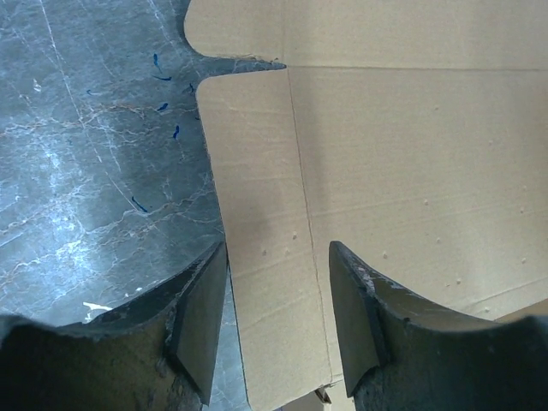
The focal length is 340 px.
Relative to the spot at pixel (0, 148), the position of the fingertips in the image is lower.
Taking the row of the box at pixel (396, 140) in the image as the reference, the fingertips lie below it.
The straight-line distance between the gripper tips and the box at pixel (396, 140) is 12 centimeters.
